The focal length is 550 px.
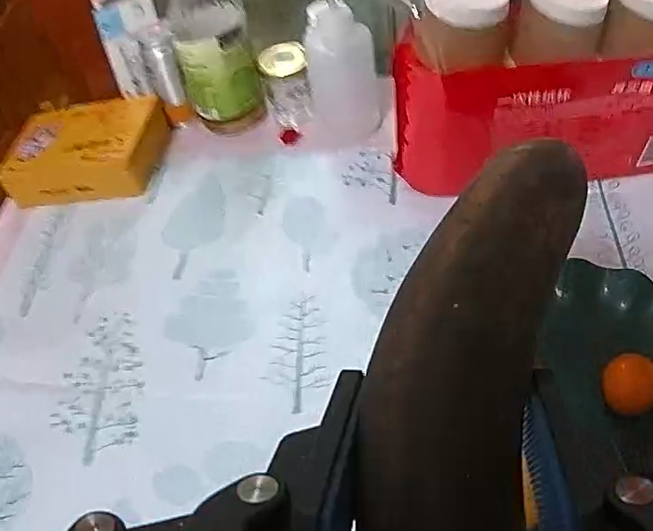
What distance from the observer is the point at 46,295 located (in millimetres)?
468

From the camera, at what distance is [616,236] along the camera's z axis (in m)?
0.40

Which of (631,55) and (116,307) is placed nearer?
(631,55)

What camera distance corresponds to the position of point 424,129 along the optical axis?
38.7 centimetres

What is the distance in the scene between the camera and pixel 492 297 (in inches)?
4.26

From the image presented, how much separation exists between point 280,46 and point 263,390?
329 mm

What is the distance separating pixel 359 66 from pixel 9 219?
41.4 cm

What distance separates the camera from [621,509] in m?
0.07

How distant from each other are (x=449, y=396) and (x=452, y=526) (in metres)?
0.02

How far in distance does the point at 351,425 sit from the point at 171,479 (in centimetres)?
29.4

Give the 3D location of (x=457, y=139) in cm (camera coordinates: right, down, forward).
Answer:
(9.4, -9.2, 38.7)

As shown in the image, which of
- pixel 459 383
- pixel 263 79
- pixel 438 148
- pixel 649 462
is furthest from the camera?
pixel 263 79

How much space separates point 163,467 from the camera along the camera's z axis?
356 millimetres

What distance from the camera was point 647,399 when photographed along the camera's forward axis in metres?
0.29

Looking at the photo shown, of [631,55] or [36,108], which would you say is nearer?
[631,55]

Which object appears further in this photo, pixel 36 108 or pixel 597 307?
pixel 36 108

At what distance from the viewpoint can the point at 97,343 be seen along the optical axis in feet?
1.40

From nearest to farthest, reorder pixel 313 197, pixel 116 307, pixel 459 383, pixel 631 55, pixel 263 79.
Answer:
pixel 459 383, pixel 631 55, pixel 116 307, pixel 313 197, pixel 263 79

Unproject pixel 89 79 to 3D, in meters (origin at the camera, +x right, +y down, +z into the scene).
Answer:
(-0.307, -0.225, 0.619)

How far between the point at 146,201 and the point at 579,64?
40.1cm

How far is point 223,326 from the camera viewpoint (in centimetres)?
41.6

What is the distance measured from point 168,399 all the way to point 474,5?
1.109 ft

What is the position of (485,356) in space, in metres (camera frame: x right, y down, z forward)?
(0.030, 0.018, 0.102)
